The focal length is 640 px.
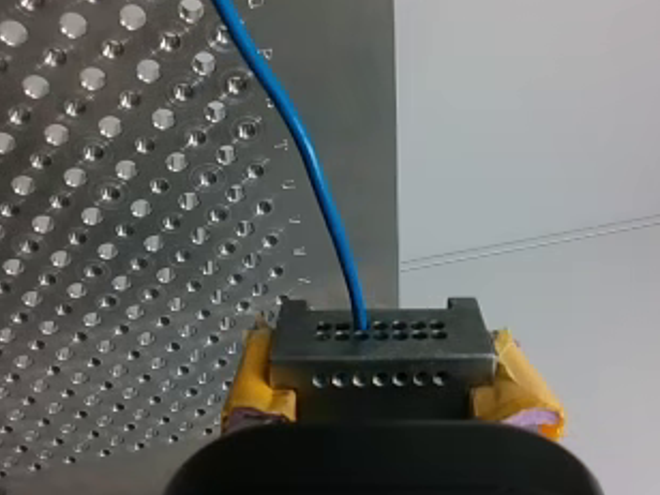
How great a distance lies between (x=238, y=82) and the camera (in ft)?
0.824

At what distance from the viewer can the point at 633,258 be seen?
1210 mm

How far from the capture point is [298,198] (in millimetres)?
290

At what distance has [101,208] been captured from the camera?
279 millimetres

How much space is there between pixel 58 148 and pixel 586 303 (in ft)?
3.482

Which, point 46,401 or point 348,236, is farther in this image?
point 46,401

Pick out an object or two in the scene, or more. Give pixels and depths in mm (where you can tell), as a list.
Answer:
- perforated table (73,202): 274 mm
- blue cable (309,170)

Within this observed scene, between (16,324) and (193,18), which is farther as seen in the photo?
(16,324)

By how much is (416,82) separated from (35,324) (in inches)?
30.73

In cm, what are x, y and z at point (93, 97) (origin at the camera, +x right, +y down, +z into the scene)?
(-8.7, -5.5, 24.6)

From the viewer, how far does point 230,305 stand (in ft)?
1.072

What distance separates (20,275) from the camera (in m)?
0.294

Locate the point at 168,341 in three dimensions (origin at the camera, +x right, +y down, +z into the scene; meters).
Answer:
(-0.083, 0.048, 0.336)

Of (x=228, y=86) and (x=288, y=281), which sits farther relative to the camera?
(x=288, y=281)

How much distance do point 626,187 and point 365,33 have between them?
43.99 inches

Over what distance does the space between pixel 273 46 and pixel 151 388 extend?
8.08 inches

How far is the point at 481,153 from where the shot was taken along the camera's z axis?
1105 millimetres

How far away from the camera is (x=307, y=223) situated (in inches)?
11.83
